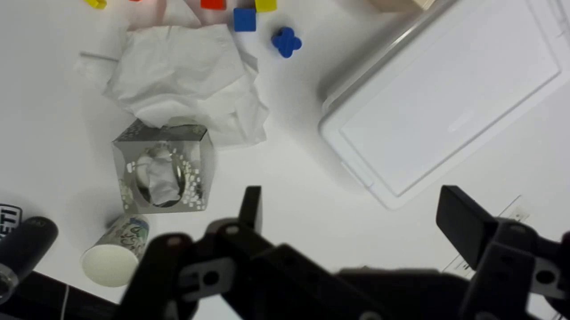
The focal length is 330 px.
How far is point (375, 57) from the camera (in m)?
0.445
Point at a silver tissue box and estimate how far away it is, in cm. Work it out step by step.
Location: (193, 182)
Edge pixels: (162, 126), (166, 213)
Apparent size = √((166 - 162)² + (213 - 126)²) = 87 px
True size ≈ 12.4 cm
Distance = focal length × true size / apparent size = 330 × 12.4 / 87 = 47.0 cm
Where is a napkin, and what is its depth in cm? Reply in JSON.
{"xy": [178, 75], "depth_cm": 45.9}
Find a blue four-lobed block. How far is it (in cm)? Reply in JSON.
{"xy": [287, 42], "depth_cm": 48.2}
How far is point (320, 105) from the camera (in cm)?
56.9
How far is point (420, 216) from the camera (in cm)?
70.0
